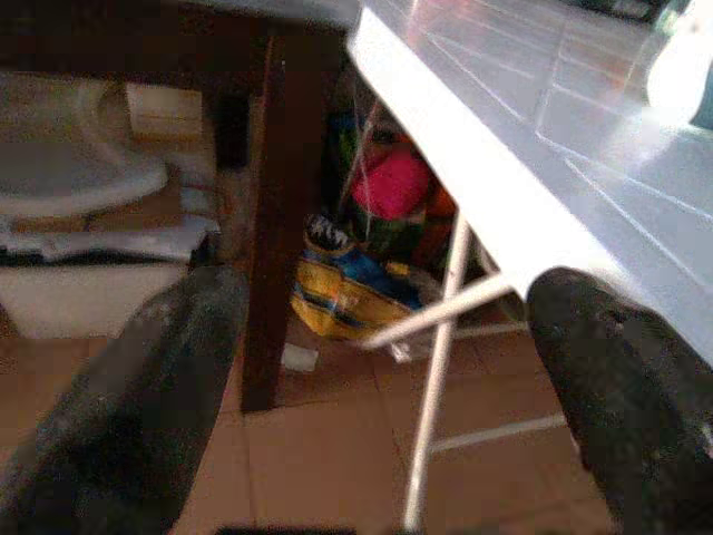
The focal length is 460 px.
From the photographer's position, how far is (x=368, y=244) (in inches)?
34.86

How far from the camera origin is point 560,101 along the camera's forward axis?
29.0 centimetres

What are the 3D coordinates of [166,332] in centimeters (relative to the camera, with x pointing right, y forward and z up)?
(-2.9, 6.8, -1.0)

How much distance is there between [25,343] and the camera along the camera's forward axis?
821mm

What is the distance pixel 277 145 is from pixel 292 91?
5.5 centimetres

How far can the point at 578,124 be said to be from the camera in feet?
0.871

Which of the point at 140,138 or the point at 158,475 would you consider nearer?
the point at 158,475

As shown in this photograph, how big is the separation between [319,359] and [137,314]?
0.873m

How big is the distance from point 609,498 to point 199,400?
6.7 centimetres

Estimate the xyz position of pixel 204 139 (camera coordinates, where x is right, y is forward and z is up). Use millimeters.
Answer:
(-296, 857, 240)

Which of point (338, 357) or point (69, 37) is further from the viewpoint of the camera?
point (338, 357)

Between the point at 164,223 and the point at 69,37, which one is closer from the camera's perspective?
the point at 69,37

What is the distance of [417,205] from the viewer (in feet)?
2.878

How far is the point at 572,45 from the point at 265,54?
11.54 inches

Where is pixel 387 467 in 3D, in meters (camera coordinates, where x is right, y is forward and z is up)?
(0.048, 0.812, -0.361)

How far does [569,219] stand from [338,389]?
76.9 cm

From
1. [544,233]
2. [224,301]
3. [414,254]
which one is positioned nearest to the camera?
[224,301]

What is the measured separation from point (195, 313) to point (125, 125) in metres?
0.881

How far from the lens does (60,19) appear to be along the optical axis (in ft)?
1.069

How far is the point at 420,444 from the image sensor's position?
68.7cm

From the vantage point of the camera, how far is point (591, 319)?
0.257 feet

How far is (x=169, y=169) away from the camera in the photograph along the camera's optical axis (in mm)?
831

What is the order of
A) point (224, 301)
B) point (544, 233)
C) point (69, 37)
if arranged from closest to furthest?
1. point (224, 301)
2. point (544, 233)
3. point (69, 37)
